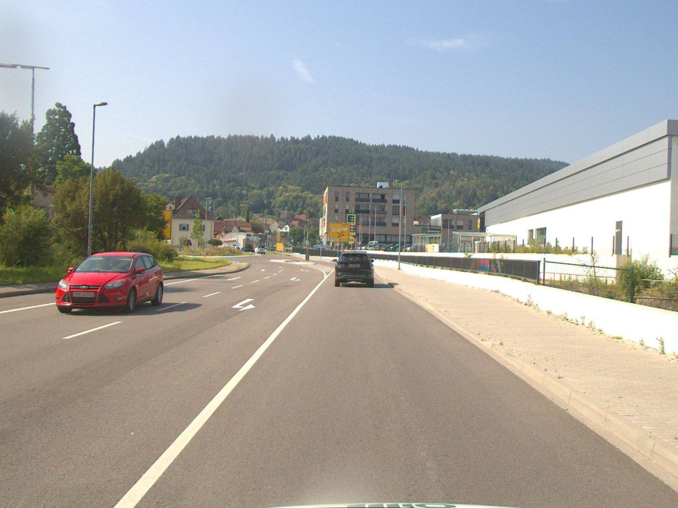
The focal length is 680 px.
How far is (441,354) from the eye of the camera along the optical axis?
10892 mm

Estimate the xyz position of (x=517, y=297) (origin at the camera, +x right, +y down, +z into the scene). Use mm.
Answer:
(6118, 1432, 23239)

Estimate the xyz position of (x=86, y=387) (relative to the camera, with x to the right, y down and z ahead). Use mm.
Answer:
(-2906, 1475, 8019)

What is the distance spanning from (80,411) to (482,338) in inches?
315

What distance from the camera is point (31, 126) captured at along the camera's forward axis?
29019 millimetres

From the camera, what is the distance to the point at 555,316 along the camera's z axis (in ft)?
55.9

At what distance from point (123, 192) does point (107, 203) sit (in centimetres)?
124

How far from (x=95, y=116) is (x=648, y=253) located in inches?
1192

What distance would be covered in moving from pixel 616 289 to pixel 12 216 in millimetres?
30029

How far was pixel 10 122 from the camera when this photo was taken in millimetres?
28281

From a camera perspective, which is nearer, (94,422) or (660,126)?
(94,422)

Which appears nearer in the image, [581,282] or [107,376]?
[107,376]

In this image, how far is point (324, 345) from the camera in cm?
1179

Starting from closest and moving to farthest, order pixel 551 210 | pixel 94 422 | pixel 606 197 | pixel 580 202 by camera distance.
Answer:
pixel 94 422 < pixel 606 197 < pixel 580 202 < pixel 551 210

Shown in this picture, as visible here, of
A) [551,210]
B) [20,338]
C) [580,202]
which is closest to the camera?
[20,338]

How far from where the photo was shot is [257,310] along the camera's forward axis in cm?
1927

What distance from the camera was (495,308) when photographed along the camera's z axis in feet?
64.0

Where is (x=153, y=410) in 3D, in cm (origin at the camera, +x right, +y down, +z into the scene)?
(-183, 147, 682)

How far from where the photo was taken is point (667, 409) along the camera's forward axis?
21.3ft

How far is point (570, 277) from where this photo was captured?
40759mm

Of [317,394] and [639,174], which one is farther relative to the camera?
[639,174]

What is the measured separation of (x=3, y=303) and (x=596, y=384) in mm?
18878

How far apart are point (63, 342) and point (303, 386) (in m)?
5.65
